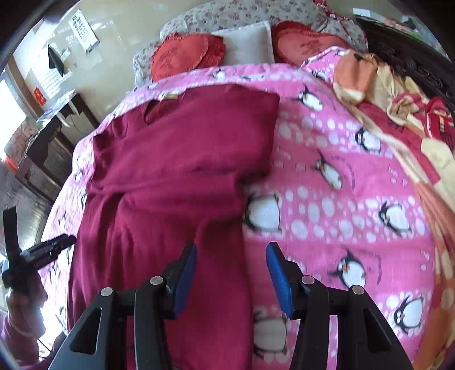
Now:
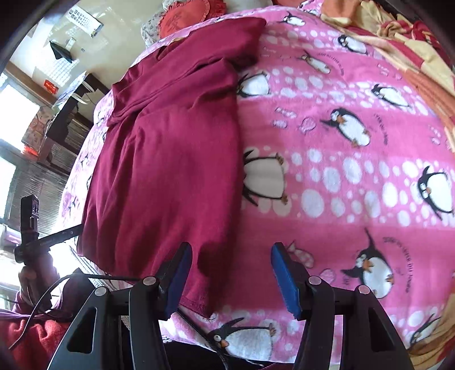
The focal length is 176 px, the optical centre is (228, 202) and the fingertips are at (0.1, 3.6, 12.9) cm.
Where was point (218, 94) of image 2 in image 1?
[223, 224]
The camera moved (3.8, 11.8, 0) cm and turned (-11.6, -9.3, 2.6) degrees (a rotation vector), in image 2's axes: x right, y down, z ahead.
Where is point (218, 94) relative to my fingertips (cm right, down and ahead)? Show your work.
Match in image 1: (223, 224)
Lens distortion: too large to triangulate
Depth ≈ 18.6 cm
Right of the camera ≈ -1.2 cm
Down from the camera ≈ -13.1 cm
From the fingertips = (right, down, depth) − fingertips = (-1.2, -13.1, 18.6) − (0.1, 3.6, 12.9) = (-1.3, -16.7, 5.7) cm
Between the fingers? no
